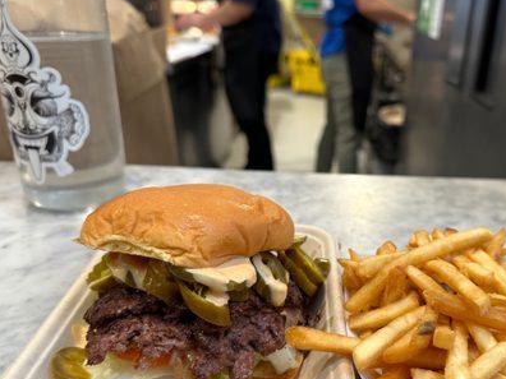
Q: distance from camera to the fries in tray at (456, 332)?
A: Estimated at 0.358 meters.
Q: Roughly how far is the fries in tray at (456, 332) from the beef patty at (187, 331) in the actual scene?
A: Close to 0.136 meters.
